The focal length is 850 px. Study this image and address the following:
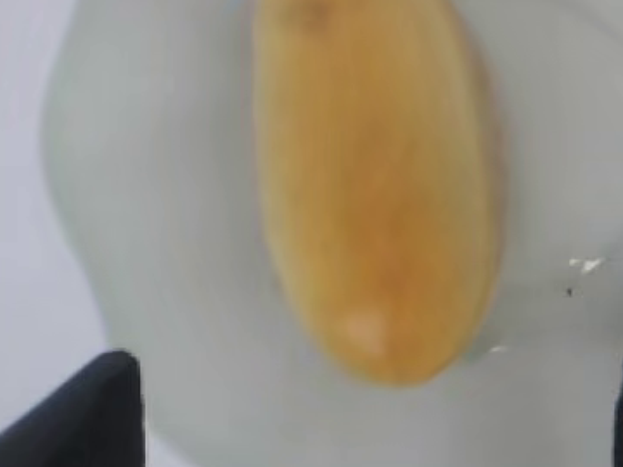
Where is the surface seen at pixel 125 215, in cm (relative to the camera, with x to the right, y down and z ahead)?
(-4.8, -0.5, 22.3)

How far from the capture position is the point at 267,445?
0.839 ft

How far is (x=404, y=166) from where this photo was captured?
17.9cm

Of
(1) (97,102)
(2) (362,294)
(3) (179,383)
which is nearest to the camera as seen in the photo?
(2) (362,294)

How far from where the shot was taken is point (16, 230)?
10.54 inches

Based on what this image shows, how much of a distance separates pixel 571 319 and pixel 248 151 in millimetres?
100

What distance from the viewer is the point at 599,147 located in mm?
229

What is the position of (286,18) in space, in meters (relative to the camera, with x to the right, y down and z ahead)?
(-0.005, -0.047, 0.184)

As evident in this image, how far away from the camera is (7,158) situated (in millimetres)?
267

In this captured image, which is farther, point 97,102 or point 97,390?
point 97,102

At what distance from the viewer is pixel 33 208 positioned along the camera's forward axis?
26.6cm

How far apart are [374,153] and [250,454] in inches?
4.59

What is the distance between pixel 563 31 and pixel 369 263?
0.10m

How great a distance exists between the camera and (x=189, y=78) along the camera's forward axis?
216 millimetres

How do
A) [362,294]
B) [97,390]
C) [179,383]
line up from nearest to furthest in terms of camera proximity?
[97,390] < [362,294] < [179,383]

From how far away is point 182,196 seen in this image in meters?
0.23

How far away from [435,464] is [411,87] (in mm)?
118

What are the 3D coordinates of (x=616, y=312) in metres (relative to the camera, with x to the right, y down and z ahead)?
(0.084, 0.022, 0.231)

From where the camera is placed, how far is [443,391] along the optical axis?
0.790 feet

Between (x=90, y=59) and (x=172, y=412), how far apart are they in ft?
0.36

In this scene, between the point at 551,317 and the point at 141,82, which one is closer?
the point at 141,82

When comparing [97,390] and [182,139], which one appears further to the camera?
[182,139]

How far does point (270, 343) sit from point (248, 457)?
35 millimetres
